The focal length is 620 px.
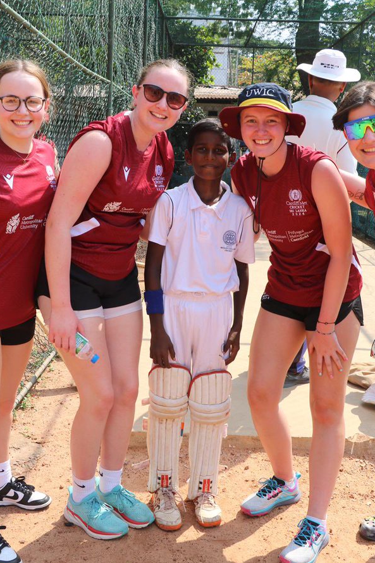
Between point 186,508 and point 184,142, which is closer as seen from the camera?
point 186,508

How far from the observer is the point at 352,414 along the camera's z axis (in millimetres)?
3755

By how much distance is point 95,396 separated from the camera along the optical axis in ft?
8.29

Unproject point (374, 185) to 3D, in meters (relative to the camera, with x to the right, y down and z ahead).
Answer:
(0.69, -0.36, 2.31)

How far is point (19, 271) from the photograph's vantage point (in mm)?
2392

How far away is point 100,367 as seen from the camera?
2.51 m

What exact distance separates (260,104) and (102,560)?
6.24ft

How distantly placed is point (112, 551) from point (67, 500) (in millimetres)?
374

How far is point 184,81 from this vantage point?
8.42ft

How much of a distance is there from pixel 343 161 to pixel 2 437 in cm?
229

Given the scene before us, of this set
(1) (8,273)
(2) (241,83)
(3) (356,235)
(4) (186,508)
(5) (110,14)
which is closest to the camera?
(1) (8,273)

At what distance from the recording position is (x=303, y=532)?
255 cm

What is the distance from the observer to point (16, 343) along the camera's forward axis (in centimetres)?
254

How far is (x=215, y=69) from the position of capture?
20.0m

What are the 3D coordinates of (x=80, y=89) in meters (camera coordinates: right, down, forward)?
(-0.96, -1.72, 5.65)

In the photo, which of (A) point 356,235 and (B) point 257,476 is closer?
(B) point 257,476

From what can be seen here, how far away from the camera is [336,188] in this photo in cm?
233

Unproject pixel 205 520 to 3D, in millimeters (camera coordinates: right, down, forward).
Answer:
(81, 1055, 2731)

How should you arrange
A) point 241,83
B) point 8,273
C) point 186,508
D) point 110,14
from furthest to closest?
point 241,83 → point 110,14 → point 186,508 → point 8,273

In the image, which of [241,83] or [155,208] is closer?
[155,208]

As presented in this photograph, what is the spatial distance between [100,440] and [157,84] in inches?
58.0

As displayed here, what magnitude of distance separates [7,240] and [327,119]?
2.17m

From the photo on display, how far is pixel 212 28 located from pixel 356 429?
1207cm
